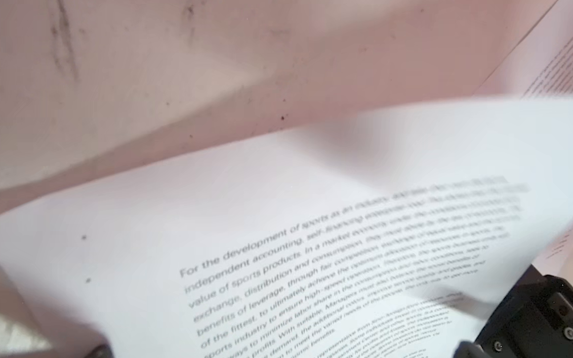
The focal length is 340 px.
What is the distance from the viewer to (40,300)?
0.262 ft

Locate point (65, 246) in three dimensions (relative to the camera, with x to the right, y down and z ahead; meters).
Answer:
(-0.052, 0.015, 0.079)

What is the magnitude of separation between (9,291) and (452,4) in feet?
0.525

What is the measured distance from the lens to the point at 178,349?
0.363 feet

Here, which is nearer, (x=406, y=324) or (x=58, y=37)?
(x=58, y=37)

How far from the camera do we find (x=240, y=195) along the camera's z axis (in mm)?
102

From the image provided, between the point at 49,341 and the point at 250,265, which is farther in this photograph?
the point at 250,265

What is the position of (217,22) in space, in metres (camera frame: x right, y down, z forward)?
(-0.016, -0.035, 0.080)

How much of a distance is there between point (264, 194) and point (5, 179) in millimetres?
64

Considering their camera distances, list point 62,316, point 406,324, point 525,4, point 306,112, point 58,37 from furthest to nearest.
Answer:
point 406,324 → point 525,4 → point 306,112 → point 62,316 → point 58,37

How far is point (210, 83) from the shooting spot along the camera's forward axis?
0.278 feet

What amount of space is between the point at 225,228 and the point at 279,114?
36mm

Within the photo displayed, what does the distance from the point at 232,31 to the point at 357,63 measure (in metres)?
0.046

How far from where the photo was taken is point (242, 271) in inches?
4.52

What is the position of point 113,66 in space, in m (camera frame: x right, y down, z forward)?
(-0.037, -0.022, 0.071)

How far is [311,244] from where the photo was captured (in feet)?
0.425

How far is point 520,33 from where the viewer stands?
6.58 inches

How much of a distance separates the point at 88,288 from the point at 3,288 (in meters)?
0.017

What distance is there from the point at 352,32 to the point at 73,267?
98mm

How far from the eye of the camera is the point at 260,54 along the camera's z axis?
0.090 metres

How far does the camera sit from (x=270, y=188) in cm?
10.8

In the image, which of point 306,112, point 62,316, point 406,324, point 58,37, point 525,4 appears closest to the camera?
point 58,37

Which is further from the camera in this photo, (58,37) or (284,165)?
(284,165)
